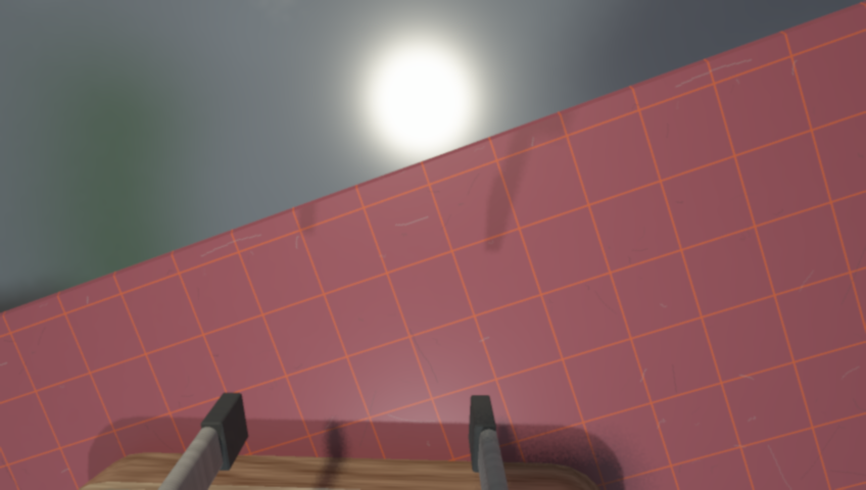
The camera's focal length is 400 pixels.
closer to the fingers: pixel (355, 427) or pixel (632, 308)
Pixel (355, 427).

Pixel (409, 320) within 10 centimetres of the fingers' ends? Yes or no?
Yes.

